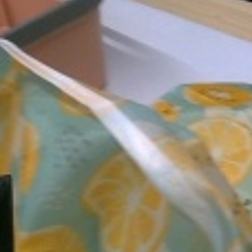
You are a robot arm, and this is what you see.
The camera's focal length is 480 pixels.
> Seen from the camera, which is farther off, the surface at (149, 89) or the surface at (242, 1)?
The surface at (242, 1).
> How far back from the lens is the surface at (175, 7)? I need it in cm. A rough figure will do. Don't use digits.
Fifty-two centimetres.
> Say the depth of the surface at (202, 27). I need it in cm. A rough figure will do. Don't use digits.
Forty-six centimetres.
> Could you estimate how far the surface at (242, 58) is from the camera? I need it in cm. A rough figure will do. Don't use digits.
Forty-two centimetres.
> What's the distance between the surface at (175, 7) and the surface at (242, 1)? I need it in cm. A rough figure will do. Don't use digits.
Seven centimetres.
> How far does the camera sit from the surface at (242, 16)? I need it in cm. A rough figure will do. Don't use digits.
Fifty centimetres.
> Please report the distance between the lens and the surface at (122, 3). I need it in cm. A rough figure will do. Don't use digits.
Fifty-two centimetres.
